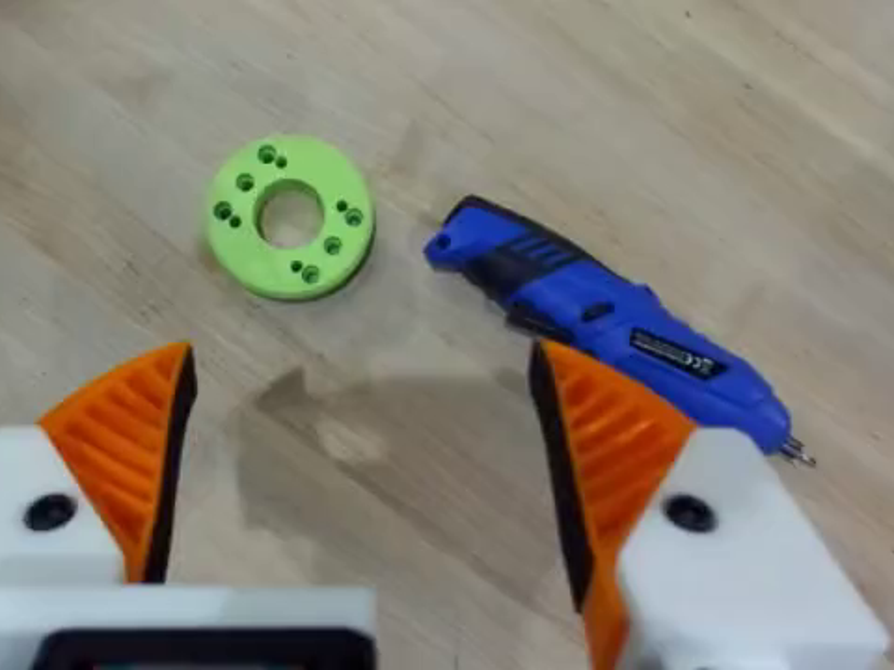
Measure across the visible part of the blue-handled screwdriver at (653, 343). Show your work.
Actual span ≈ 19.4 cm
Edge pixels: (441, 230), (788, 415)
Apparent span = √((788 - 441)² + (415 - 230)²) = 393 px
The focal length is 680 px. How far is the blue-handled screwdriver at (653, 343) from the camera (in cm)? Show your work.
Depth = focal length × actual span / apparent span = 680 × 19.4 / 393 = 33.6 cm
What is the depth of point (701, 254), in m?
0.384
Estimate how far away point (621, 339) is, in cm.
33.6
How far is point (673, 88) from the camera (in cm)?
39.2
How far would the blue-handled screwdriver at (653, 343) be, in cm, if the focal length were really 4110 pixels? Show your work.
Depth = focal length × actual span / apparent span = 4110 × 19.4 / 393 = 202.9 cm
